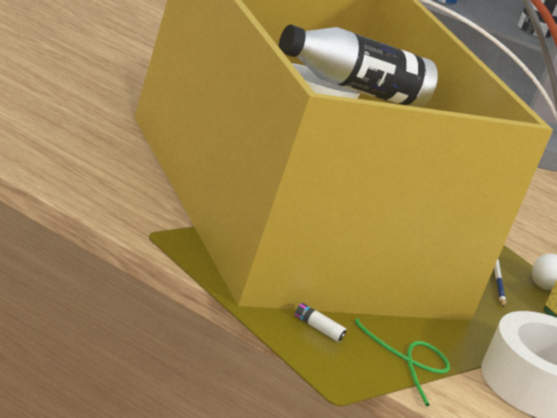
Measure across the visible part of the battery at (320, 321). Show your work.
True size ≈ 5.3 cm
Edge pixels: (297, 307), (343, 336)
Size in pixels = √((343 - 297)² + (336 - 307)²) = 54 px
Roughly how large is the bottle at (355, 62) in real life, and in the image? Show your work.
True size ≈ 17.2 cm
Edge pixels: (280, 37), (434, 88)
Size in pixels = √((434 - 280)² + (88 - 37)²) = 162 px
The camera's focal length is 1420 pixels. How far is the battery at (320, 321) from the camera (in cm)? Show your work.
Distance from the camera = focal length · true size / size in pixels = 1420 · 5.3 / 54 = 139.4 cm
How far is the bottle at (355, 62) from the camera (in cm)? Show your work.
Distance from the camera = focal length · true size / size in pixels = 1420 · 17.2 / 162 = 150.8 cm
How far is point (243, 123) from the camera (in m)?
1.354
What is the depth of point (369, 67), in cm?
142.4
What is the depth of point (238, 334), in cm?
133.4
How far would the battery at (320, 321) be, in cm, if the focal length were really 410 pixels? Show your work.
Distance from the camera = focal length · true size / size in pixels = 410 · 5.3 / 54 = 40.2 cm
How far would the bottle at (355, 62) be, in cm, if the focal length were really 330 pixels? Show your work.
Distance from the camera = focal length · true size / size in pixels = 330 · 17.2 / 162 = 35.0 cm
